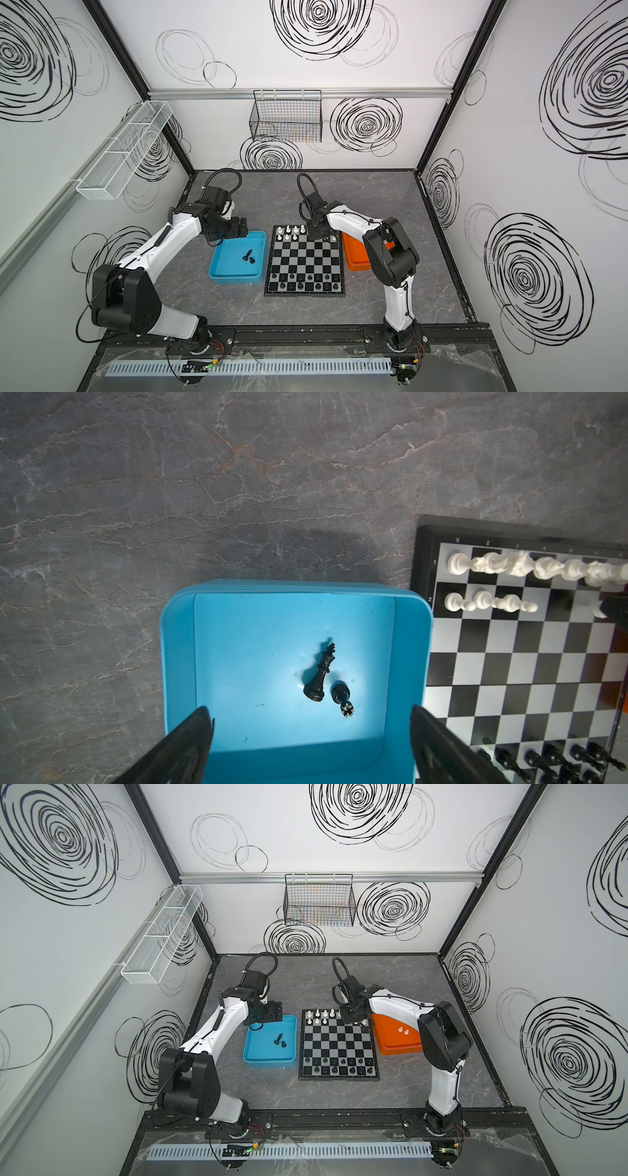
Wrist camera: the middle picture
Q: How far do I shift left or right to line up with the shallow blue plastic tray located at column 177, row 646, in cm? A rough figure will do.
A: Roughly 9 cm left for the shallow blue plastic tray located at column 177, row 646.
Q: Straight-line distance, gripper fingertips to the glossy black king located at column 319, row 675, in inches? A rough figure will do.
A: Looks like 4 in.
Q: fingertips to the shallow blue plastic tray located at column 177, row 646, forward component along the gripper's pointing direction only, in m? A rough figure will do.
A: Something like 0.06 m.
